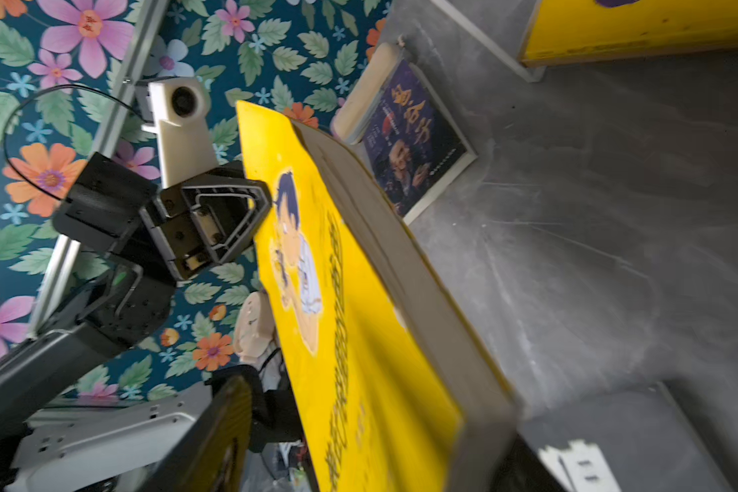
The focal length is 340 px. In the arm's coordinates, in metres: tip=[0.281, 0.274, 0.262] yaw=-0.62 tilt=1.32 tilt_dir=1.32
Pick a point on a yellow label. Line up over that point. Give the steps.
Yellow label: pixel (379, 413)
Going straight down, the gripper lands at: (648, 432)
Gap right in the image ≈ 0.019 m (measured in the arm's xy plane; from this camera angle, the point appears left of the landing spot)
Gap up in the image ≈ -0.007 m (measured in the arm's xy plane; from this camera angle, the point appears above the landing spot)
Image right, in the arm's axes = (cos(yaw), sin(yaw)) = (cos(-0.62), sin(-0.62)) = (0.814, -0.581)
Image up, in the arm's axes = (-sin(yaw), cos(yaw)) = (0.581, 0.814)
Move = gap right · image right + gap up · image up = 0.019 · (0.814, -0.581) + (-0.007) · (0.581, 0.814) = (0.011, -0.017) m
New position = tip + move = (0.281, 0.274) + (0.011, -0.017) = (0.292, 0.257) m
Length of the move = √(0.011² + (-0.017)²) = 0.02025 m
Lined up before the move (within 0.02 m)? 0.02025 ≥ 0.02, so no
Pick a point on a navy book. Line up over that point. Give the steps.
Navy book: pixel (419, 151)
Going straight down, the gripper lands at: (648, 432)
Gap right in the image ≈ -0.113 m
Gap up in the image ≈ 0.309 m
Image right, in the arm's axes = (cos(yaw), sin(yaw)) = (cos(-0.62), sin(-0.62)) = (0.814, -0.581)
Image up, in the arm's axes = (-sin(yaw), cos(yaw)) = (0.581, 0.814)
Move = gap right · image right + gap up · image up = -0.113 · (0.814, -0.581) + 0.309 · (0.581, 0.814) = (0.088, 0.317) m
New position = tip + move = (0.281, 0.274) + (0.088, 0.317) = (0.369, 0.591) m
Length of the move = √(0.088² + 0.317²) = 0.329 m
Lined up before the move (within 0.02 m)? 0.329 ≥ 0.02, so no
